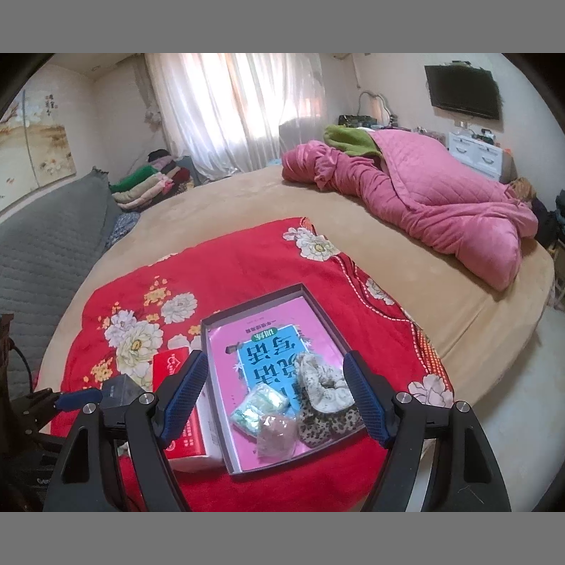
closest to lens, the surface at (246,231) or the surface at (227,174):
the surface at (246,231)
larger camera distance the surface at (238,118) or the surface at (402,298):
the surface at (238,118)
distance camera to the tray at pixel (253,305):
44.5 centimetres
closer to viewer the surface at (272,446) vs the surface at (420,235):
the surface at (272,446)
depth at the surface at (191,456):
17.6 centimetres
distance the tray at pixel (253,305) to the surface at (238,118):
266.3 centimetres
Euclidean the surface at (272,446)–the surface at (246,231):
64.2 centimetres
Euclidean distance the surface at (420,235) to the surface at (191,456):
68.9 centimetres
